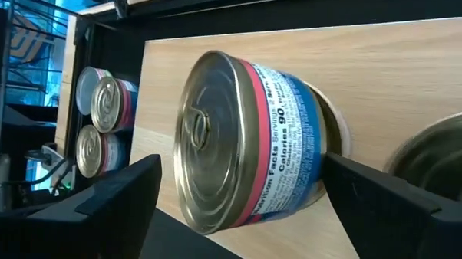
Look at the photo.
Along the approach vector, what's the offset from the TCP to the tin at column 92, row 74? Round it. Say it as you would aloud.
thirty-three centimetres

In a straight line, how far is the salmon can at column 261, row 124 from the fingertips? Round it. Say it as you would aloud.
two centimetres

